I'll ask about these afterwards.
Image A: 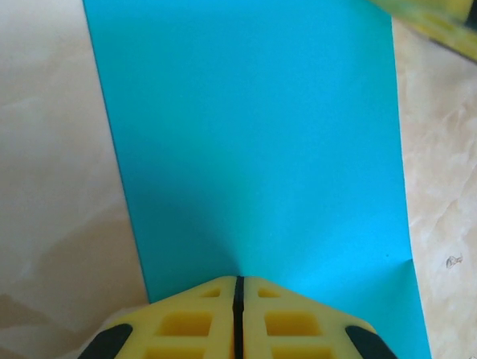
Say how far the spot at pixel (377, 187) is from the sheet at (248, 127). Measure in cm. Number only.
6.0
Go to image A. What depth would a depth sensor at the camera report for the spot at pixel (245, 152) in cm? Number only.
9.0
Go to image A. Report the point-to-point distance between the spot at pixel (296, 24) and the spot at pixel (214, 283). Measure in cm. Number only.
7.7
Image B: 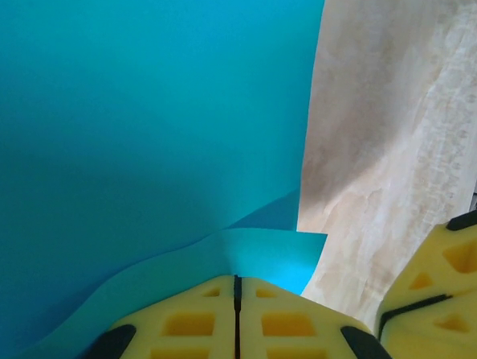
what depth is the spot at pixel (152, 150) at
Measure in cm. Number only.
6.4
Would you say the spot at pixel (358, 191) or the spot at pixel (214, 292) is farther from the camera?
spot at pixel (358, 191)
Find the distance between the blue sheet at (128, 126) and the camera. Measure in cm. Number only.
5.9
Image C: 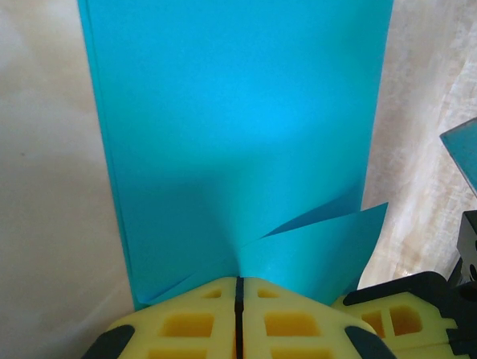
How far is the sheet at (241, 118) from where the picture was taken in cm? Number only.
7.8
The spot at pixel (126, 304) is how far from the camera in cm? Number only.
6.9
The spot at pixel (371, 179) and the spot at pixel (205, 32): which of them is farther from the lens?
spot at pixel (371, 179)
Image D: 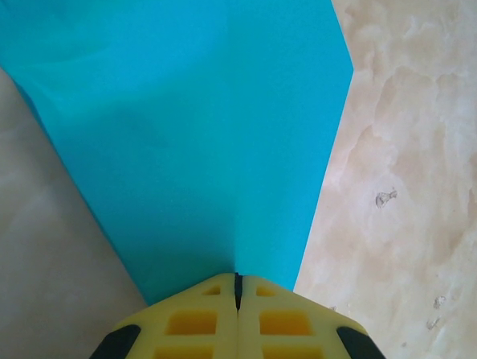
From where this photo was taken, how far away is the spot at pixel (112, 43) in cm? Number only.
7.3
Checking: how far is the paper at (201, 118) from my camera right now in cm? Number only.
8.6
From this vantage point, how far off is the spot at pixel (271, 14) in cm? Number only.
9.4
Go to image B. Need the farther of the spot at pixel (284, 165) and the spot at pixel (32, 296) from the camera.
spot at pixel (284, 165)
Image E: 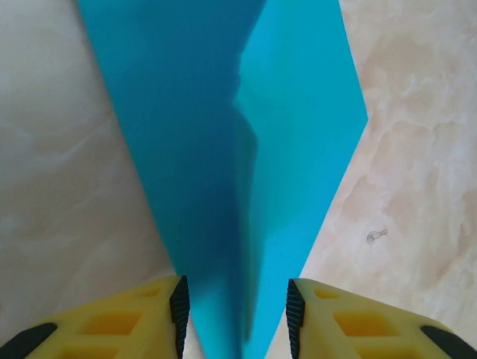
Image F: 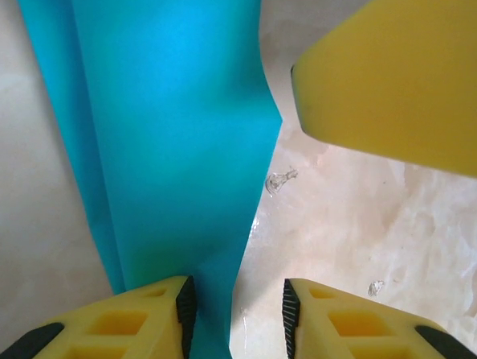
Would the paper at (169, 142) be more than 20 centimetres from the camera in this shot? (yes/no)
no
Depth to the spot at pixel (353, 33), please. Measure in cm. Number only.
4.6
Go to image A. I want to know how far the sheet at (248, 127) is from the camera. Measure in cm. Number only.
8.9
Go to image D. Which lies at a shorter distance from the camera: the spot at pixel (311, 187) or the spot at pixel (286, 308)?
spot at pixel (286, 308)
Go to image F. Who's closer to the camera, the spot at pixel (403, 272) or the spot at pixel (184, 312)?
spot at pixel (184, 312)
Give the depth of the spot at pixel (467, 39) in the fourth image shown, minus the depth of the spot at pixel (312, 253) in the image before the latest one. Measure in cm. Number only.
2.3
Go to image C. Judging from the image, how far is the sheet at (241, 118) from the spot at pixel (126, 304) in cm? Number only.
5.0
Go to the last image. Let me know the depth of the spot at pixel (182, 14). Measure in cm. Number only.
9.3
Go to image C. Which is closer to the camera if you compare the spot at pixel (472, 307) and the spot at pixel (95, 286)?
spot at pixel (95, 286)
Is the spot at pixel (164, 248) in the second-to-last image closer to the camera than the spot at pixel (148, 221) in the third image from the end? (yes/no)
no
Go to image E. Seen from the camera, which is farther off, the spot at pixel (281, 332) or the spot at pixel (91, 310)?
spot at pixel (281, 332)
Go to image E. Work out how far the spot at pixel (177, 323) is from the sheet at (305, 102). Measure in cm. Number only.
8.9
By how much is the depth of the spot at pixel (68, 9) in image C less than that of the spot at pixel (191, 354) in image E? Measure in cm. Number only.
6.7
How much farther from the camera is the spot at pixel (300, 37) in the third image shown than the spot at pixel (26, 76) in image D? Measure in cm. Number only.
2.0
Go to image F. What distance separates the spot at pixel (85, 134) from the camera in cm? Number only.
8.2
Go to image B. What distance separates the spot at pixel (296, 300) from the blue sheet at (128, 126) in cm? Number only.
5.4
